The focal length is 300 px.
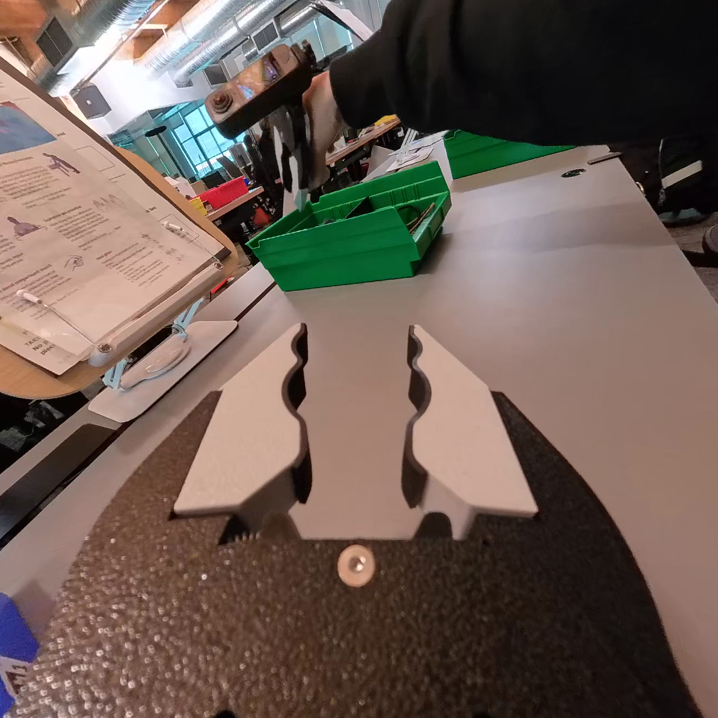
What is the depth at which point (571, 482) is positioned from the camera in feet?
0.22

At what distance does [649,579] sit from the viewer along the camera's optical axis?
0.14 metres

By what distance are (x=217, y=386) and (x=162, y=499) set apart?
1.191 feet

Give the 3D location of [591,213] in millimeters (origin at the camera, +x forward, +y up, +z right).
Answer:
(400, 193, 309)

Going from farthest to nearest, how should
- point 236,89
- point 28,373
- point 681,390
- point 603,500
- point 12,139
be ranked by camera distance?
point 12,139, point 236,89, point 28,373, point 681,390, point 603,500

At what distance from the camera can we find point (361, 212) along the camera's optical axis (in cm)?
55.4

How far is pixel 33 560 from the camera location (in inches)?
10.83

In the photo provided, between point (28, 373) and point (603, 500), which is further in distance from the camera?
point (28, 373)

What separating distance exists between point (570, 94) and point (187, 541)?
39.9 centimetres

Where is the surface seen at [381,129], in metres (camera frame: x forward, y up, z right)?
(3.635, 2.773, 0.278)

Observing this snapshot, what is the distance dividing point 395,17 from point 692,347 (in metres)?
0.38

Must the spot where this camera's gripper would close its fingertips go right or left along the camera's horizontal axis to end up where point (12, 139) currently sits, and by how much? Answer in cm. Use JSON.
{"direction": "left", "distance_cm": 40.9}

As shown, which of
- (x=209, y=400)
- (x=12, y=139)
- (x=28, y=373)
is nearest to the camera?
(x=209, y=400)

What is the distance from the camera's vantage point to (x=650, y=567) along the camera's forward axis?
0.14m

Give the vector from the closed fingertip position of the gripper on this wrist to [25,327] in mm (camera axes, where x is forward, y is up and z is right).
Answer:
(147, 17, -331)

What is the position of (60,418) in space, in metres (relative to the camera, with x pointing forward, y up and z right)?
(1.623, -0.321, -1.607)

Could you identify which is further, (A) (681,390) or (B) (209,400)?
(A) (681,390)

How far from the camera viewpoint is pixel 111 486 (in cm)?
31.6

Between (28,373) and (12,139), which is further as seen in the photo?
(12,139)

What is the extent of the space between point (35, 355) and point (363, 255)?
1.263 ft

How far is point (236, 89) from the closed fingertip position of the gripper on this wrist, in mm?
345

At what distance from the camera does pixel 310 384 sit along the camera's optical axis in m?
0.33

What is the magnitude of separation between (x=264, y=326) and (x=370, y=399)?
0.28 metres

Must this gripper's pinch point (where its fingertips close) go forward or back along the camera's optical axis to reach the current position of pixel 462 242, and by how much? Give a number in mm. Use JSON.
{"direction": "forward", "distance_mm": 316}

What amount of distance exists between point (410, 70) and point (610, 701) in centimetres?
41.6

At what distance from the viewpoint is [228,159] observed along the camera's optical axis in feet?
16.20

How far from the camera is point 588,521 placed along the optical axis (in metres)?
0.06
